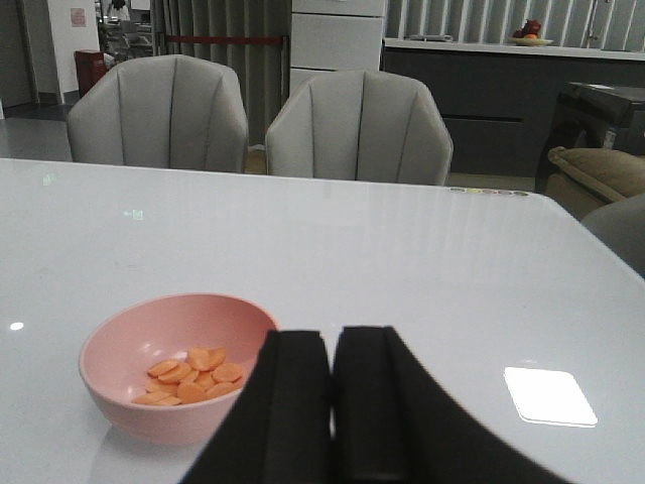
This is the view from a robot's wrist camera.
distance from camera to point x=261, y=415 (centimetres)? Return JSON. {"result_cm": 7.9}
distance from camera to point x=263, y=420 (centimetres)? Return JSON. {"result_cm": 7.8}
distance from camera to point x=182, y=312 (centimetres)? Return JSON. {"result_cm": 39.4}
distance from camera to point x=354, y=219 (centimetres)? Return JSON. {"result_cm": 72.0}
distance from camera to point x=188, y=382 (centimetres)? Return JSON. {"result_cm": 36.5}
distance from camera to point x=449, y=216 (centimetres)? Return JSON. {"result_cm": 74.8}
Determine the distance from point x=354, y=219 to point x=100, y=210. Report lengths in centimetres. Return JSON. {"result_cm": 36.4}
